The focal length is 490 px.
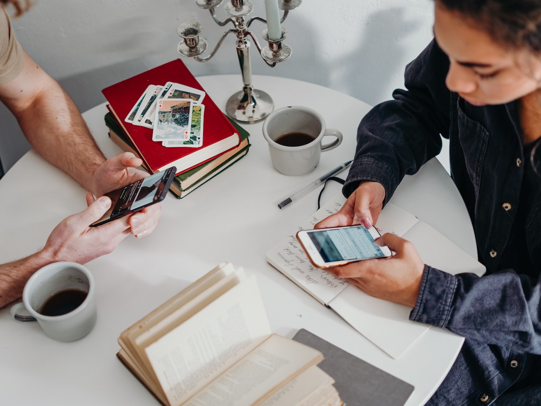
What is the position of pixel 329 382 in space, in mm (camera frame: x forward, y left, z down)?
(760, -91, 280)

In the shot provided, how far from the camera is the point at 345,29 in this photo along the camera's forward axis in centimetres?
149

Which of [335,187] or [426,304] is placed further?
[335,187]

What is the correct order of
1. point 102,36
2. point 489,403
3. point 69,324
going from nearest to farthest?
point 69,324 < point 489,403 < point 102,36

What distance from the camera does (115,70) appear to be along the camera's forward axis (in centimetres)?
161

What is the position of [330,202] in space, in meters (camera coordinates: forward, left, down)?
(1.08, -0.13, 0.00)

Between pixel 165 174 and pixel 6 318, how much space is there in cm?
42

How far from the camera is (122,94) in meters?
1.22

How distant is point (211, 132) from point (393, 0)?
68 centimetres

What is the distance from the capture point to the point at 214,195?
44.4 inches

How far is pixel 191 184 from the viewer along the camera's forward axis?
1122 mm

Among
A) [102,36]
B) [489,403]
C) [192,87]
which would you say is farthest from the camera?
[102,36]

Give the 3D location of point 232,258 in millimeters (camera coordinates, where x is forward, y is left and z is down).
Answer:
(1007, 78, 115)

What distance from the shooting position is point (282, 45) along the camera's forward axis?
47.2 inches

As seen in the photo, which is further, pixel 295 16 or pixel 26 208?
pixel 295 16

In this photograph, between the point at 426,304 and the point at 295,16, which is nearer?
the point at 426,304

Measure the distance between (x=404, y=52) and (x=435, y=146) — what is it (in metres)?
0.51

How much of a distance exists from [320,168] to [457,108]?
12.9 inches

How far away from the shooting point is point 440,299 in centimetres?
86

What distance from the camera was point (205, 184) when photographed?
115cm

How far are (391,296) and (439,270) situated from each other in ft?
0.33

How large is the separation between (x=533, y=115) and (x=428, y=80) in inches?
9.9

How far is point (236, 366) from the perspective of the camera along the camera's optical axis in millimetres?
817
